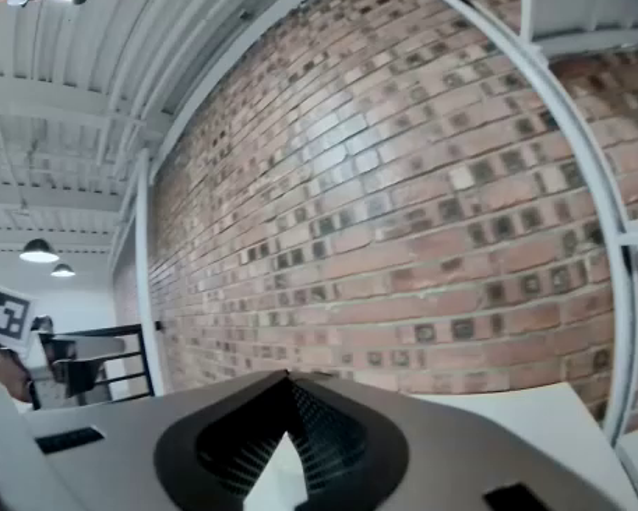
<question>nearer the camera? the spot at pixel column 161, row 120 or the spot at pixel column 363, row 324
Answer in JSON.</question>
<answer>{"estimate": "spot at pixel column 363, row 324"}</answer>
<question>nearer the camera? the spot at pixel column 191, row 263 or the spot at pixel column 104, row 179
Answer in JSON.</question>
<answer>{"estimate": "spot at pixel column 191, row 263"}</answer>
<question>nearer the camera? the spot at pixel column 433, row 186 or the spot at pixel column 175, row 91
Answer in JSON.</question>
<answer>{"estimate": "spot at pixel column 433, row 186"}</answer>
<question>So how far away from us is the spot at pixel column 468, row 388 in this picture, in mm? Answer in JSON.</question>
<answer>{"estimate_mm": 369}</answer>
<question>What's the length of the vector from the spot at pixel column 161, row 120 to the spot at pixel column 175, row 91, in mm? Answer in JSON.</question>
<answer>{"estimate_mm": 323}</answer>
